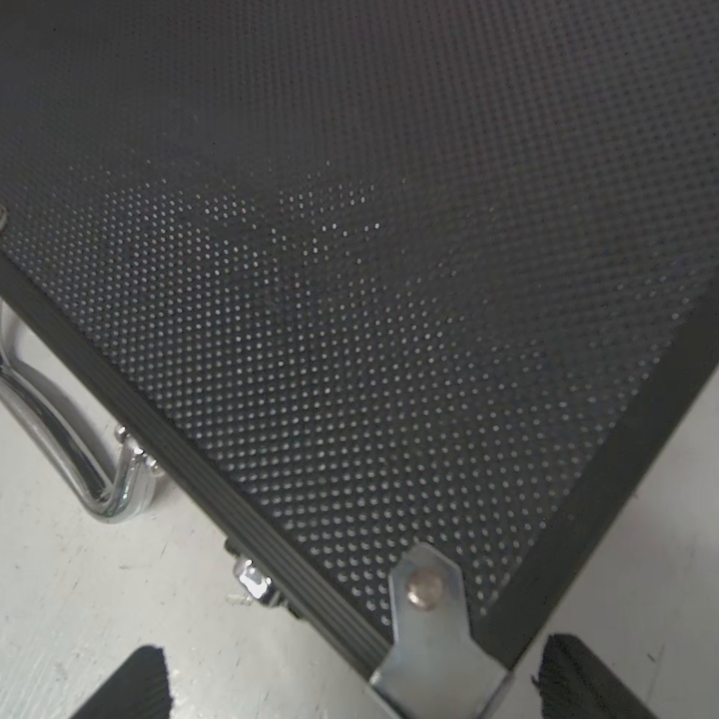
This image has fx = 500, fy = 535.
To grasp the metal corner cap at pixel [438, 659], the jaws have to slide right.
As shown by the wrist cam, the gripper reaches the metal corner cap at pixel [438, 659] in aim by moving up.
